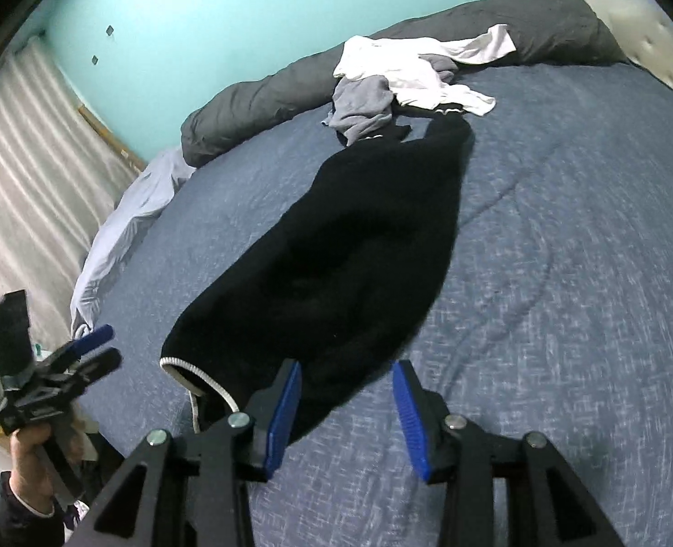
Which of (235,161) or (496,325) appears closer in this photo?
(496,325)

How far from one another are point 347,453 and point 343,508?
0.053 meters

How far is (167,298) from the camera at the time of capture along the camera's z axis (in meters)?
0.549

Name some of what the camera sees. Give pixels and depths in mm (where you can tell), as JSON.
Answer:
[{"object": "garment", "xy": [348, 238], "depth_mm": 245}, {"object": "curtain", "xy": [28, 188]}, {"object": "pale sheet", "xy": [120, 238], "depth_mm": 886}]

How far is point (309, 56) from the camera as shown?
0.879 metres

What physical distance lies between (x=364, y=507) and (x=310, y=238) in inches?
9.11

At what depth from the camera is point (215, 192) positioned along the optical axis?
82.9 cm

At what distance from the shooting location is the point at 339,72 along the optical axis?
2.348ft

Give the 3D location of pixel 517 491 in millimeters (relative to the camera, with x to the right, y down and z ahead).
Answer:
(50, 60, 48)

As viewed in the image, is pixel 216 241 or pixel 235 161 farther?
pixel 235 161

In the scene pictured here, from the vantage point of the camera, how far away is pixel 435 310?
0.901 feet

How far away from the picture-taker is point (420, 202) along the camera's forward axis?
0.292 m

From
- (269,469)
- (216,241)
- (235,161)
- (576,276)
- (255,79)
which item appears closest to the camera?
(269,469)

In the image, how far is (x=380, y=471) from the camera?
18.9 cm

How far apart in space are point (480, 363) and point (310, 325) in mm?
154

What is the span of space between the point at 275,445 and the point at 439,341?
0.214m

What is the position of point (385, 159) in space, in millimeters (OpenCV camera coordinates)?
(54, -128, 293)

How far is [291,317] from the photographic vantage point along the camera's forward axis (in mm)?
231
